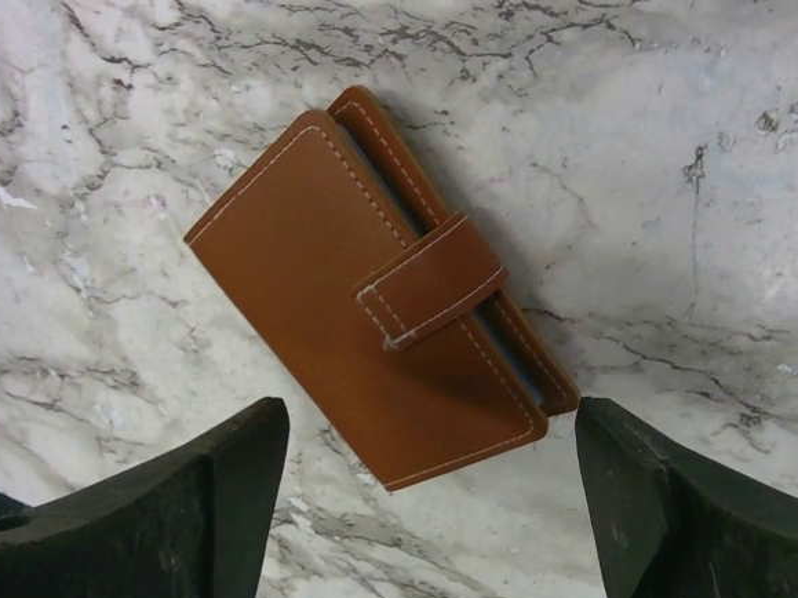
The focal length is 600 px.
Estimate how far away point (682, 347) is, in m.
0.161
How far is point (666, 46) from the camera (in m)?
0.131
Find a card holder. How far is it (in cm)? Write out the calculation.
Position in the image: (360, 274)
Edge pixels: (264, 152), (505, 449)
Size in pixels = √((505 - 264)² + (449 - 152)²) = 382 px
Physical size ≈ 10.2 cm
Depth = focal length × physical size / size in pixels = 600 × 10.2 / 382 = 16.0 cm
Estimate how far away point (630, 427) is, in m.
0.117
